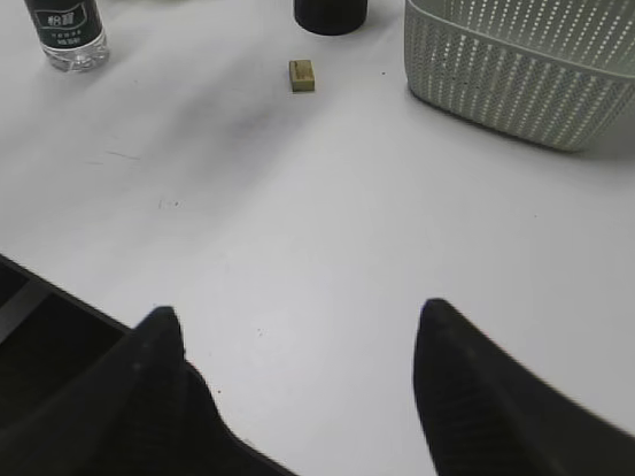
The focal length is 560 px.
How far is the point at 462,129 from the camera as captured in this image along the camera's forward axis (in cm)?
49.5

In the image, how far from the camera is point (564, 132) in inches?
18.01

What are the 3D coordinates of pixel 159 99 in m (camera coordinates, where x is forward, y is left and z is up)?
(0.508, 0.144, 0.126)

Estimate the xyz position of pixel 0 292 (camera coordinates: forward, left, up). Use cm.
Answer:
(122.6, 68.8, -11.8)

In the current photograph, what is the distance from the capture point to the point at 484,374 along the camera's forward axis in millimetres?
90

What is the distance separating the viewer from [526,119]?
0.46 meters

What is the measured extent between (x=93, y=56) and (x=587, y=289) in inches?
18.24

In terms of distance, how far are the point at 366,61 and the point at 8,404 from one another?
0.96 m

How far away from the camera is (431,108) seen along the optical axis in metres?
0.51

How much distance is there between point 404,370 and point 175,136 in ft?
0.90

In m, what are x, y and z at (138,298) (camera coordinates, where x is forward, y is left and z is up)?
(0.384, 0.122, -0.041)

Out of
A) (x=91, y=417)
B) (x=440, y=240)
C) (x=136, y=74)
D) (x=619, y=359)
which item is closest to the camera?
(x=91, y=417)

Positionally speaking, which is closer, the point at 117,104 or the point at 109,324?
the point at 109,324

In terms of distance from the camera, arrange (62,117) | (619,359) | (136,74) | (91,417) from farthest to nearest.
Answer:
(136,74)
(62,117)
(619,359)
(91,417)

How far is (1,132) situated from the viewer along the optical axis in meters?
0.48

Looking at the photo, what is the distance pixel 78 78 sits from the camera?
52.2 centimetres

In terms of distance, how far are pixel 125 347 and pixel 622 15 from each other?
1.777 feet

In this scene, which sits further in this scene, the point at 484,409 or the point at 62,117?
the point at 62,117

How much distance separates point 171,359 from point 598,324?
13.69 inches

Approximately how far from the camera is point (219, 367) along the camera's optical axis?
1.167 ft

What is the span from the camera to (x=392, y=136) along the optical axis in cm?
48.7

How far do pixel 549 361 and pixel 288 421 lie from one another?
168mm

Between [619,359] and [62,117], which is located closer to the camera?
[619,359]
